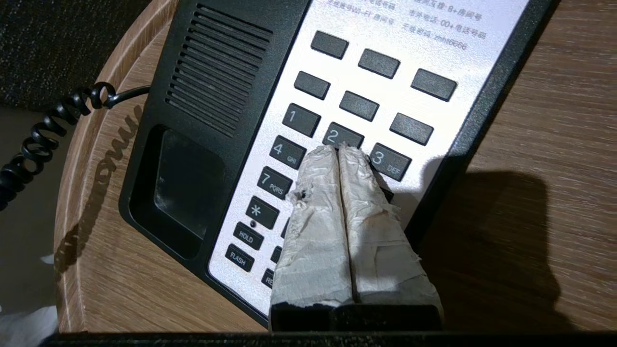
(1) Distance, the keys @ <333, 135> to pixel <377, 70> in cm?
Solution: 3.0 cm
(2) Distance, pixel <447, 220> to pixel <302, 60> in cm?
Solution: 9.7 cm
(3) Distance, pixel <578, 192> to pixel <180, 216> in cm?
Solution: 18.5 cm
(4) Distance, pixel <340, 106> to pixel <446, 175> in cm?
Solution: 4.8 cm
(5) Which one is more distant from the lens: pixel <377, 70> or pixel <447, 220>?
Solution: pixel <447, 220>
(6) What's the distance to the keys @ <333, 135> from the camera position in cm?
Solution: 12.7 cm
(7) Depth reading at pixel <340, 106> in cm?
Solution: 12.6 cm
